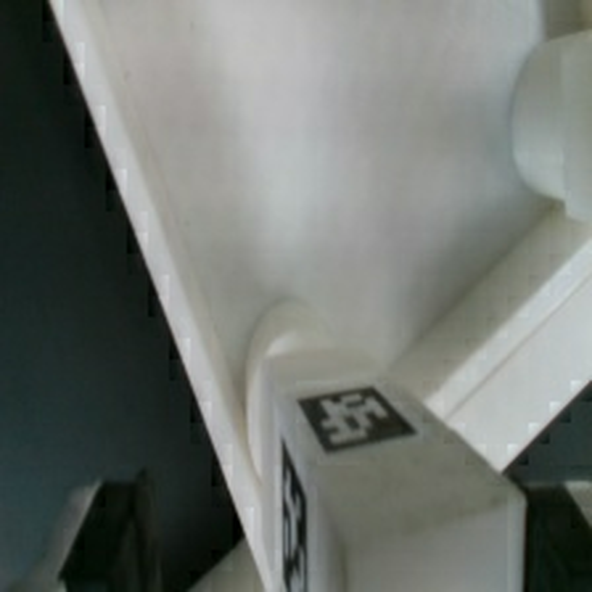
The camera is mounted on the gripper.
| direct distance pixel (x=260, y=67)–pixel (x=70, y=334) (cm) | 8.5 |
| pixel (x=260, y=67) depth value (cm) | 14.4 |
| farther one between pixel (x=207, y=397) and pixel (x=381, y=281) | pixel (x=381, y=281) |
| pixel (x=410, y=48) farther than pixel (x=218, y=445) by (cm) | 2.1 |
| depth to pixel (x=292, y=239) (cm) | 15.3 |
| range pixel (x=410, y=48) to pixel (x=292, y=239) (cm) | 5.7 |
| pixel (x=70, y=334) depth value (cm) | 14.7 |
